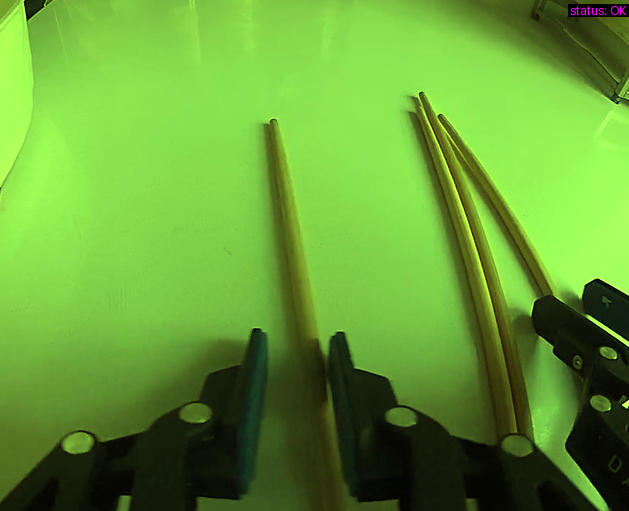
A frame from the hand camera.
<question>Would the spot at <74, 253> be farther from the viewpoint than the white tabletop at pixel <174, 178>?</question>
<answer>no</answer>
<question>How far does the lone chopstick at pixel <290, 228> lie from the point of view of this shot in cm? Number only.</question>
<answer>15.9</answer>
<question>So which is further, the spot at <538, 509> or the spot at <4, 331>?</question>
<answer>spot at <4, 331></answer>
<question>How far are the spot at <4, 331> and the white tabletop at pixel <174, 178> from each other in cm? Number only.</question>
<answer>10.5</answer>
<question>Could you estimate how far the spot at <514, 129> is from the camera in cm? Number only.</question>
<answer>23.1</answer>
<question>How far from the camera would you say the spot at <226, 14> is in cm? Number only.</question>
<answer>27.9</answer>
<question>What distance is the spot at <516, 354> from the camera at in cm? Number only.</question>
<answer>13.5</answer>
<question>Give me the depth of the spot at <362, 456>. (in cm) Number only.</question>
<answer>7.2</answer>
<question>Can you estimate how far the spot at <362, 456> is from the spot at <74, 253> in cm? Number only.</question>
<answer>13.8</answer>
